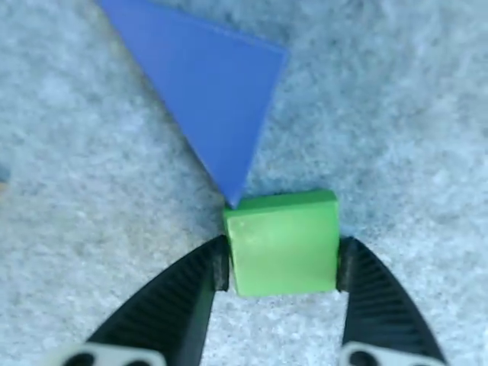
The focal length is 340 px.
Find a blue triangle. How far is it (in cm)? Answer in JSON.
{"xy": [207, 85], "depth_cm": 9.0}
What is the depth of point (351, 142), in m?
0.104
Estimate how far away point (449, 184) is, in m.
0.112
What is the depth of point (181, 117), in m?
0.094
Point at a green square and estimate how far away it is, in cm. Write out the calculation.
Position in the image: (282, 240)
Edge pixels: (231, 248), (338, 239)
Size in pixels = √((338 - 231)² + (248 - 239)²) = 107 px
Physical size ≈ 3.3 cm
Distance from the camera = focal length × physical size / size in pixels = 340 × 3.3 / 107 = 10.5 cm
